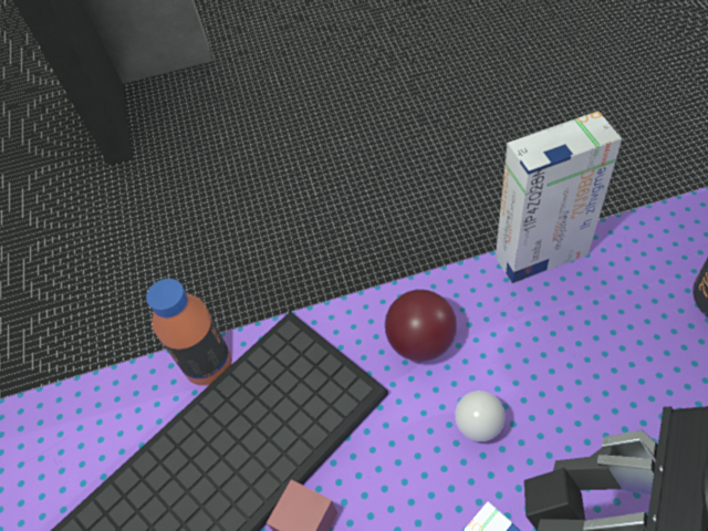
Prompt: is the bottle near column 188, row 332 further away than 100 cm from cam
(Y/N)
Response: N

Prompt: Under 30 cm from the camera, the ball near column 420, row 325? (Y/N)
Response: N

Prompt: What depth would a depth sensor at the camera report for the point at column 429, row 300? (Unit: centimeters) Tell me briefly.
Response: About 61.6 cm.

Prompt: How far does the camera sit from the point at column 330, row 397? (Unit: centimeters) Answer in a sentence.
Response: The depth is 62.5 cm.

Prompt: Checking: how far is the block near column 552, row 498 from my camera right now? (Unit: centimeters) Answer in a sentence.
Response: Its depth is about 43.4 cm.

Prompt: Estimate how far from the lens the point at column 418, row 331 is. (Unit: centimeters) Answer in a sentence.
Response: Its depth is about 60.5 cm.

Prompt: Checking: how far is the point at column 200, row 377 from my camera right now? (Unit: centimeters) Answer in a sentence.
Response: The point at column 200, row 377 sits about 65.1 cm away.

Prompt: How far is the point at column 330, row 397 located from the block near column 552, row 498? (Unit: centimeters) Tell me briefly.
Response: Roughly 24.3 cm.

